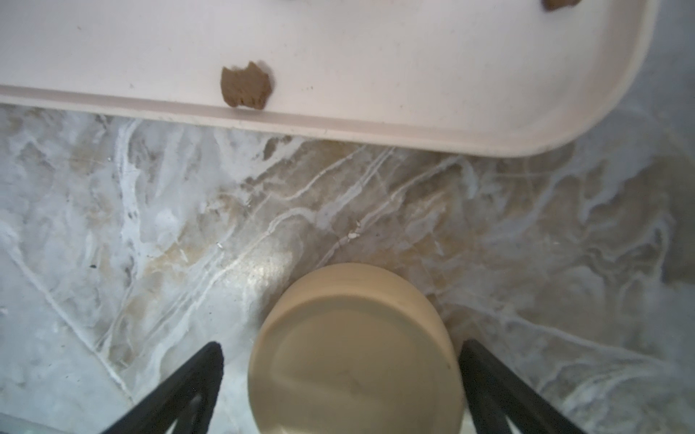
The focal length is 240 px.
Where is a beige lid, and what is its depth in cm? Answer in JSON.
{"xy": [357, 376], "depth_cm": 9.0}
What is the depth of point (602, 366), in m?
0.094
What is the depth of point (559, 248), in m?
0.092
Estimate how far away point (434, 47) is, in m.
0.087
